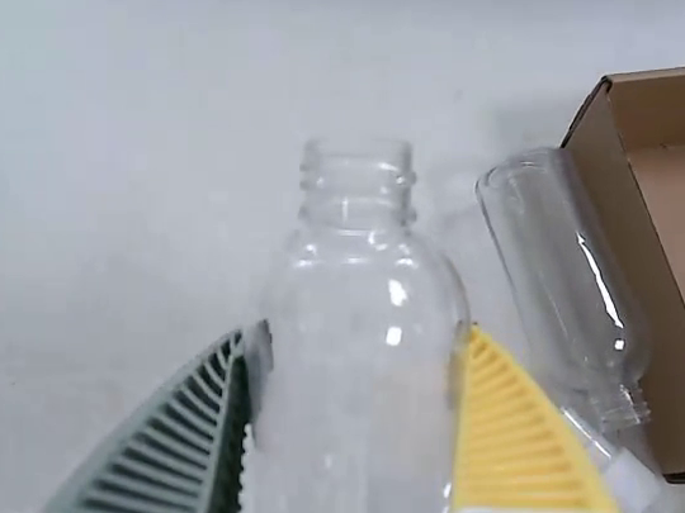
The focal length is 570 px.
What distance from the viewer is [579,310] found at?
0.789 ft

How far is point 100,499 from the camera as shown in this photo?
81mm

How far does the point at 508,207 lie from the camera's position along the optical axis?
0.864ft

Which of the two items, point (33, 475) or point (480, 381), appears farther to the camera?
point (33, 475)

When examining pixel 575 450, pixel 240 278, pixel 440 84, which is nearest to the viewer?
pixel 575 450

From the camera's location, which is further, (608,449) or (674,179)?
(674,179)

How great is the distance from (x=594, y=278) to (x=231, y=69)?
8.03 inches

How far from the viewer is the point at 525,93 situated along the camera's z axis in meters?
0.29

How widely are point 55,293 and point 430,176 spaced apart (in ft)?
0.58

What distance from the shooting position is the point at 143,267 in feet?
0.82

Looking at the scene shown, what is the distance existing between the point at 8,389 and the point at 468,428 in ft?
0.66

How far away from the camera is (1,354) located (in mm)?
232

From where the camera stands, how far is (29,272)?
24.8cm

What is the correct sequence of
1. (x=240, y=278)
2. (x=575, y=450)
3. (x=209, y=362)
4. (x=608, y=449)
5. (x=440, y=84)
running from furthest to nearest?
1. (x=440, y=84)
2. (x=240, y=278)
3. (x=608, y=449)
4. (x=209, y=362)
5. (x=575, y=450)

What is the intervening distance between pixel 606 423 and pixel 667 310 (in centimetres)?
4.8

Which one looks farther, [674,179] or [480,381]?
[674,179]

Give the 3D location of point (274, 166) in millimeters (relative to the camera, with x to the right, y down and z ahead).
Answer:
(-33, -43, 273)

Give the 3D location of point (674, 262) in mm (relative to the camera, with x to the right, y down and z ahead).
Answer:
(143, 3, 250)

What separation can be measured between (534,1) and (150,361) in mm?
277

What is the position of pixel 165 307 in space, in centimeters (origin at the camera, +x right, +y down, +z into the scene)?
(-7.5, 2.2, 24.2)

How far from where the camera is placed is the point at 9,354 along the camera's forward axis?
0.761 ft

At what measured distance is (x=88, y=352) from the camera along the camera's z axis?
0.23 metres

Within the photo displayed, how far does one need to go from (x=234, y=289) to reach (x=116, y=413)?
67mm
